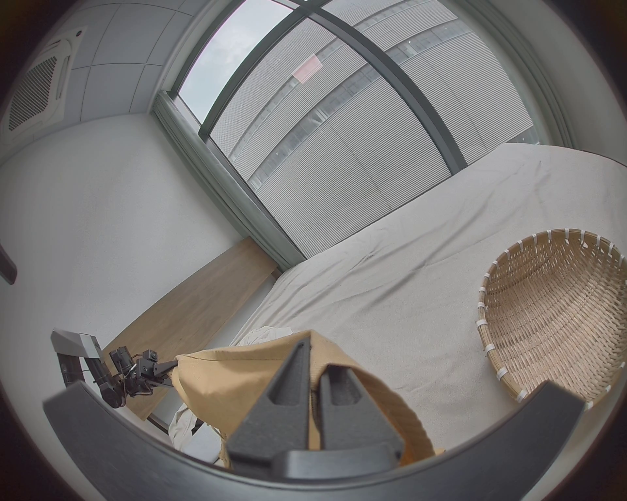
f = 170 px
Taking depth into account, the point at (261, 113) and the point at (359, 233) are 121.4 cm apart.
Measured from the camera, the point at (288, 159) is 121.1 cm away.
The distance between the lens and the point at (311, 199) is 129.8 cm.
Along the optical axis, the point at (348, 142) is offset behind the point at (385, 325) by 66.1 cm.
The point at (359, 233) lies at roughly 106.6 cm from the camera.
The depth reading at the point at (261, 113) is 109.1 cm.
